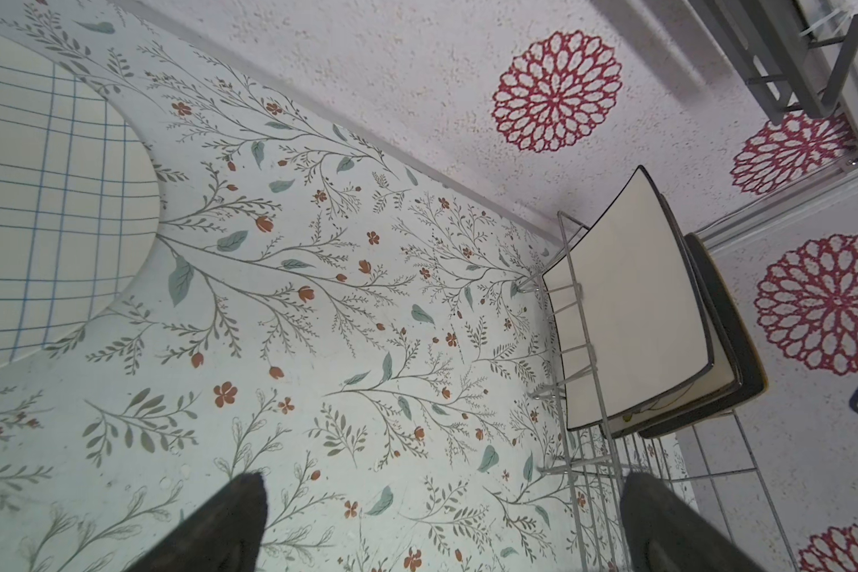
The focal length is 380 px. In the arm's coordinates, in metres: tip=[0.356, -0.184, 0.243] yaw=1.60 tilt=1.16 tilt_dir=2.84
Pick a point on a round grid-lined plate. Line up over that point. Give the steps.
Round grid-lined plate: at (42, 170)
Spot straight below the gripper: (227, 531)
Offset right in the picture: about -0.180 m
Offset up in the picture: about 0.205 m
Picture right, in the arm's axes = (cos(yaw), sin(yaw)) = (cos(1.60), sin(1.60)) = (-0.029, 1.000)
Picture up, in the arm's axes = (-sin(yaw), cos(yaw)) = (-1.000, -0.029)
Move = offset right * picture right + offset up * picture up = -0.180 * (-0.029, 1.000) + 0.205 * (-1.000, -0.029) = (-0.200, -0.186) m
Target = tip + move = (0.356, -0.184) + (-0.200, -0.186) = (0.156, -0.370) m
Distance to move = sqrt((-0.200)^2 + (-0.186)^2) = 0.273 m
Lined up before moving (within 0.02 m)? 0.273 >= 0.02, so no
